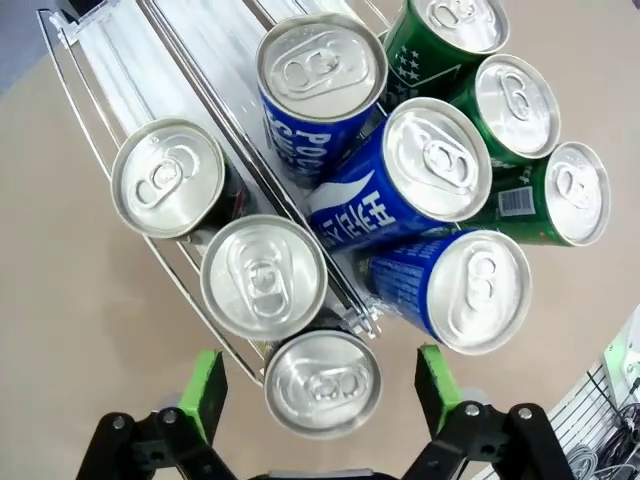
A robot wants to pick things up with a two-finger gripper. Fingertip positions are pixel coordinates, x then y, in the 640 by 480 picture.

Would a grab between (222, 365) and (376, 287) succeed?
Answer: No

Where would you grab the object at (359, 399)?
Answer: [[234, 349], [351, 289]]

